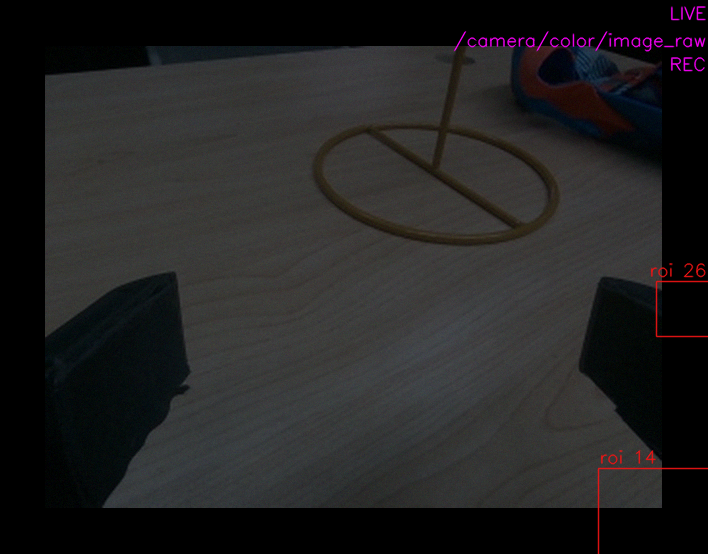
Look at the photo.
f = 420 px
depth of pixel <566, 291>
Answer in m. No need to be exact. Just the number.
0.20
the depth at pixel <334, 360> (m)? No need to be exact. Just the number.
0.16
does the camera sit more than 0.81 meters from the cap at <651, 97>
No.
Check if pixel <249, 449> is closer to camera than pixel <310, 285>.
Yes.
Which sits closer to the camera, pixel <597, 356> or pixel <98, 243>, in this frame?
pixel <597, 356>
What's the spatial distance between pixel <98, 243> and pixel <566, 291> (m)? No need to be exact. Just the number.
0.23
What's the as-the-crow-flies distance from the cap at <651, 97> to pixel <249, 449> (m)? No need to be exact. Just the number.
0.39
